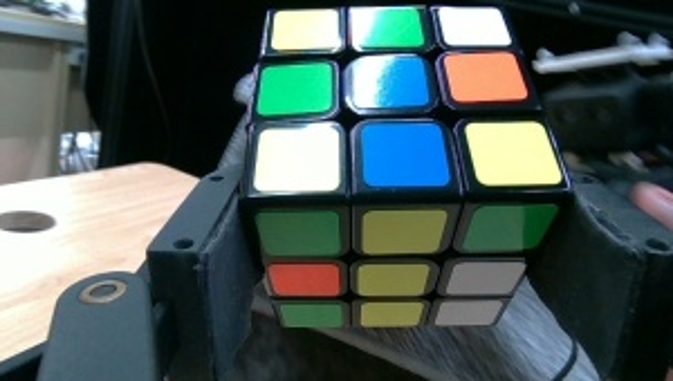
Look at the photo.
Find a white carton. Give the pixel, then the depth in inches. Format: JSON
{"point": null, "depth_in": null}
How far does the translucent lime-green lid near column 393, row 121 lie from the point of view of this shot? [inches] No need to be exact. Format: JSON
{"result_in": null}
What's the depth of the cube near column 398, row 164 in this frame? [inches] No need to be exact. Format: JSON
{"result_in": 3}
